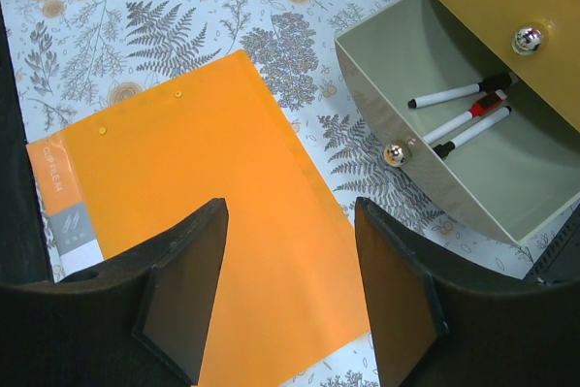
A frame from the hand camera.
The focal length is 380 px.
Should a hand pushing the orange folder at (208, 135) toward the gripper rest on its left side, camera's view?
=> yes
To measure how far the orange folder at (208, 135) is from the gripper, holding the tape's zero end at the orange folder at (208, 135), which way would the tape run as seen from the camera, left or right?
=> right
